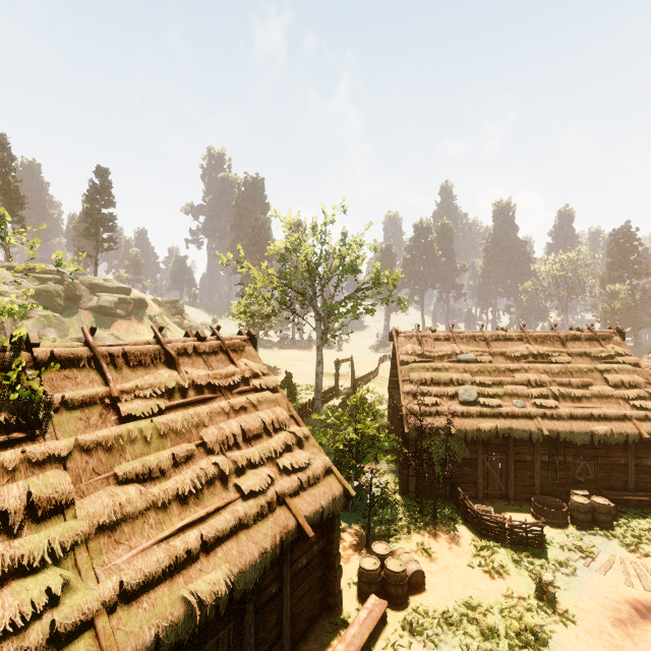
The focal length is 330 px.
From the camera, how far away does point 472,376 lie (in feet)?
55.9

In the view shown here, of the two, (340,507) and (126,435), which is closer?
(126,435)

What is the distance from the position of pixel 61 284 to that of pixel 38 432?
41.6m

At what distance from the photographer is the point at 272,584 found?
7719 millimetres

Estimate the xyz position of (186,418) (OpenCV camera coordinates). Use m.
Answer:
(-3.42, 2.29, 8.02)

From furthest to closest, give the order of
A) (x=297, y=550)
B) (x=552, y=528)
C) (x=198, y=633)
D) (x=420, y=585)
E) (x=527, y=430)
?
(x=527, y=430) > (x=552, y=528) > (x=420, y=585) > (x=297, y=550) > (x=198, y=633)

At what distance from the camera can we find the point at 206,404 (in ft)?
29.3

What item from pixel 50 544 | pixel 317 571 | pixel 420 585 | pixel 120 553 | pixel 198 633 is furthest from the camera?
pixel 420 585

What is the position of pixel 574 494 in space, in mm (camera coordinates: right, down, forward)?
(10673, 7268, 13969)

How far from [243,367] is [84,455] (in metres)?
4.89

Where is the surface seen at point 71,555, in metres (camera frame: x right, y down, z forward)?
(-4.07, 3.70, 5.22)

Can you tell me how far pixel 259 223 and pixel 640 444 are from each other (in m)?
72.2

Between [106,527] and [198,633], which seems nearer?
[106,527]

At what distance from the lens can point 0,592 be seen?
14.8 ft

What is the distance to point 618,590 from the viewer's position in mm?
10188

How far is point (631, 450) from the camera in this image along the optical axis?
14.7 meters

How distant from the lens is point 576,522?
1327 cm

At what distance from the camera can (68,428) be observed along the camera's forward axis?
257 inches

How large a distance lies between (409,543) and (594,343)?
1485 cm

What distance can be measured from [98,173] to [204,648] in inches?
2303

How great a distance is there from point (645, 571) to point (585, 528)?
2.17 m

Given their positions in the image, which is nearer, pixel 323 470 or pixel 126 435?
pixel 126 435

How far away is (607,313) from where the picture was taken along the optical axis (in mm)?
59719
